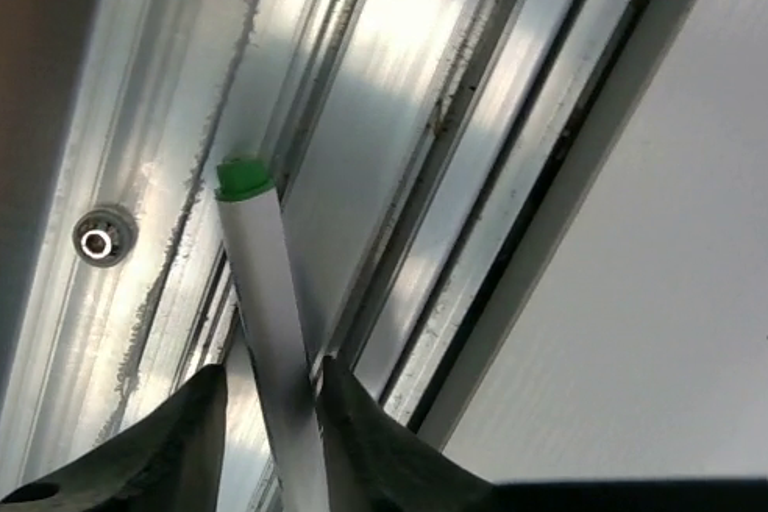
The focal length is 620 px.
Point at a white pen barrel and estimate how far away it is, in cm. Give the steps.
Pixel: (280, 367)
Edge pixels: (254, 370), (306, 360)
Size in the image = √((306 - 254)² + (370 - 360)²) = 53 px
Actual size ≈ 1.2 cm
Distance = focal length · actual size / size in the image = 620 · 1.2 / 53 = 14.0 cm
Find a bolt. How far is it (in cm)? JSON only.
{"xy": [100, 241], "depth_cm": 13.8}
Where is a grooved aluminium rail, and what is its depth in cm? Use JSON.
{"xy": [417, 149], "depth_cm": 13.2}
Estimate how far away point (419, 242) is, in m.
0.140
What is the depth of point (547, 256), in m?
0.143
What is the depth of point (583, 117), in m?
0.132
